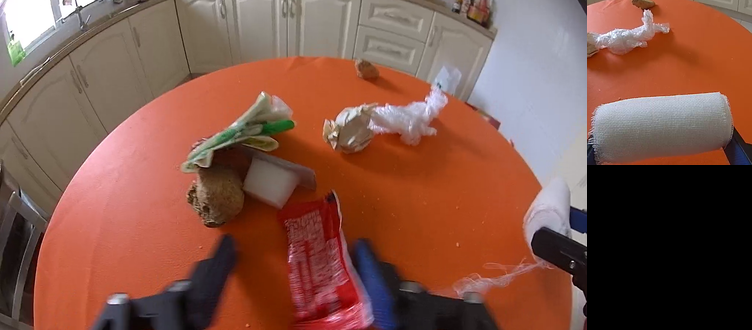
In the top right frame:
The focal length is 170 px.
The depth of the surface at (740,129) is 14.7 centimetres.
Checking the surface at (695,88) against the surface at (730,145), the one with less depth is the surface at (730,145).
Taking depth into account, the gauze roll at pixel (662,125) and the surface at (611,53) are 17.1 centimetres apart.
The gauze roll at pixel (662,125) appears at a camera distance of 9.0 centimetres.
